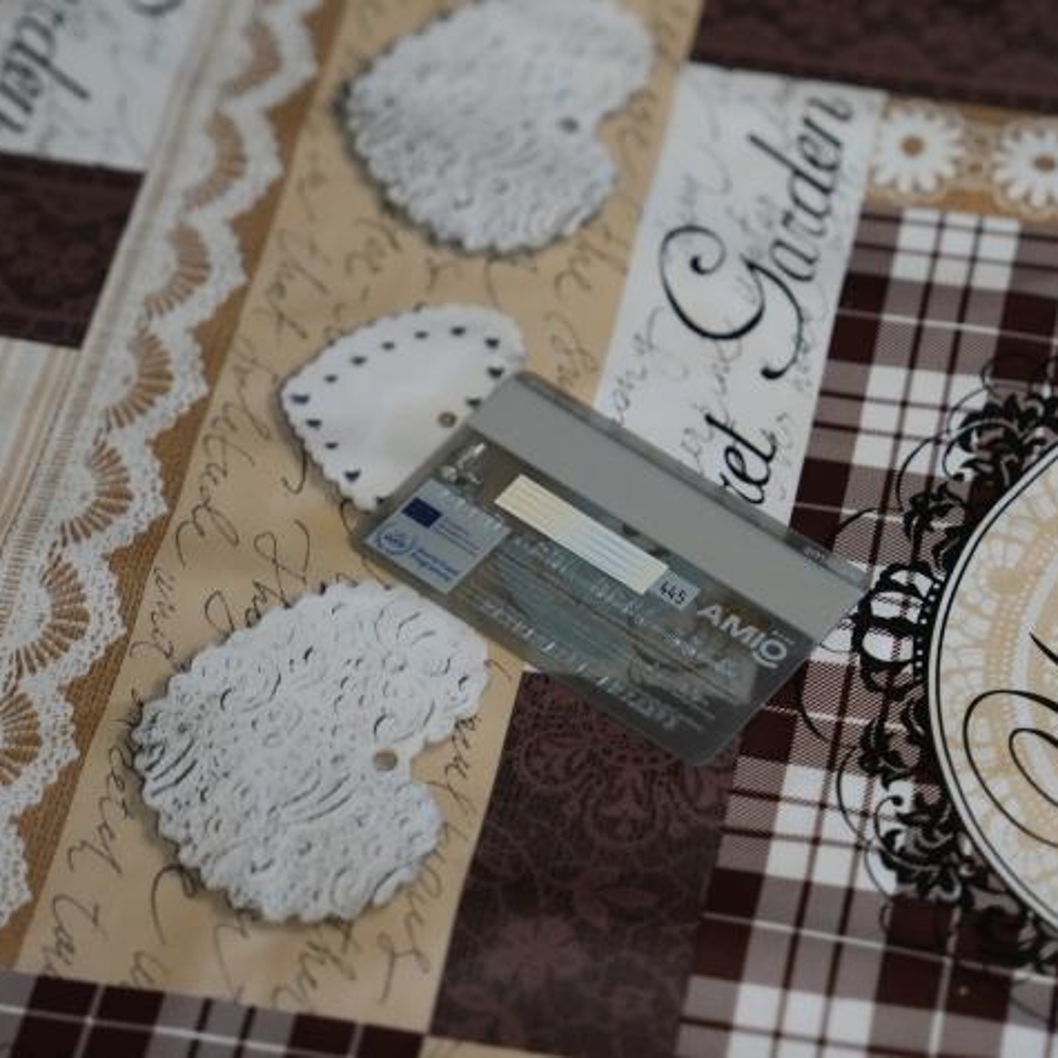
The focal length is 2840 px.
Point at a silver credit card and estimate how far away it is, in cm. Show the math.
Pixel: (613, 566)
Edges: (417, 473), (805, 660)
Span in pixels = sqrt((805 - 417)**2 + (660 - 473)**2) = 431 px
Actual span ~ 8.4 cm
Distance = focal length * actual span / span in pixels = 2840 * 8.4 / 431 = 55.4 cm
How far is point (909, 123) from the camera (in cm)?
61.0
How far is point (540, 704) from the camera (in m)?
0.544
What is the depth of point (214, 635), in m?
0.553
